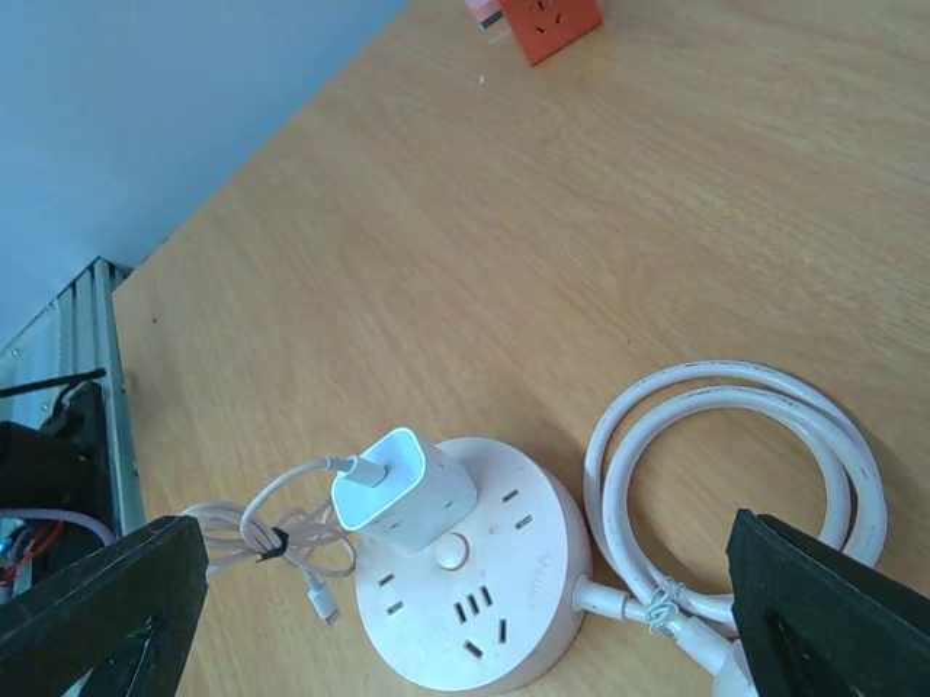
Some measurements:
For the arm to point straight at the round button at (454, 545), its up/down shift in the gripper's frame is 104mm down.
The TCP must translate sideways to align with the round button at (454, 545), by 4mm to the left.
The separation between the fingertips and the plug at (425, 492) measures 122mm.
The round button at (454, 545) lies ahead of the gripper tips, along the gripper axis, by 104mm.
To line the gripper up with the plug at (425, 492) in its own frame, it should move 15mm to the left and 71mm down.
